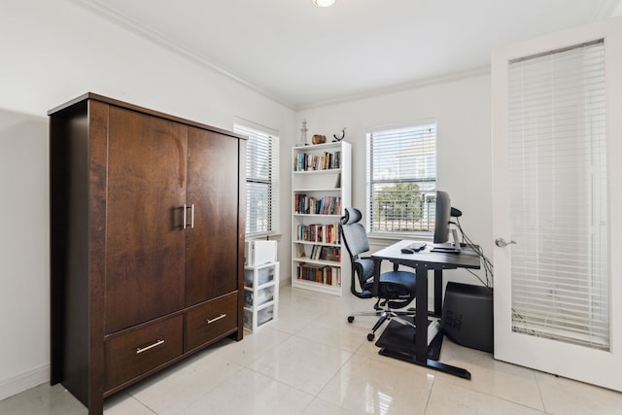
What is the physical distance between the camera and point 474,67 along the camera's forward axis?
10.3 feet

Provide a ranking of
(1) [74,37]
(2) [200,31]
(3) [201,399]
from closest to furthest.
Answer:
(3) [201,399] < (1) [74,37] < (2) [200,31]

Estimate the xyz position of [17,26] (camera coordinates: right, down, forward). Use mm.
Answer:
(-1895, -1165, 1800)

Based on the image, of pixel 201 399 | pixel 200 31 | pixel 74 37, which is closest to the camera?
pixel 201 399

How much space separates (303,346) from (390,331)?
82cm

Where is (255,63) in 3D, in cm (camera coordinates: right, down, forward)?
(-61, -158, 307)

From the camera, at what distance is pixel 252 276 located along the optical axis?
262 cm

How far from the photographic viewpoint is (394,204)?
12.3 ft

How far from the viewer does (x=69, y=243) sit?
1777mm

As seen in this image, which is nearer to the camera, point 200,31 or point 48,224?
point 48,224

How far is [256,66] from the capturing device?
3.13 m

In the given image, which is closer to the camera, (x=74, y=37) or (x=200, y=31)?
(x=74, y=37)

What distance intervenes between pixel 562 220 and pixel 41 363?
12.2 feet

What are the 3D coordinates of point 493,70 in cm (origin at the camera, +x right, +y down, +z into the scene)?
(137, -103, 210)

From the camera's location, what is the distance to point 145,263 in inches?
71.1

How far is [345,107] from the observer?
4043 millimetres

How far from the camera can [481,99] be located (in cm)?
319

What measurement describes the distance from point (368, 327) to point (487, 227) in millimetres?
1781

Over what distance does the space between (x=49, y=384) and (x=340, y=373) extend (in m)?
1.97

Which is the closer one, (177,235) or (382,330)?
(177,235)

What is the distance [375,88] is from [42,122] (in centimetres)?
340

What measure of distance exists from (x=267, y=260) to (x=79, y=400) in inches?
62.6

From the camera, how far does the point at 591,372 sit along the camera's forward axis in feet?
5.95
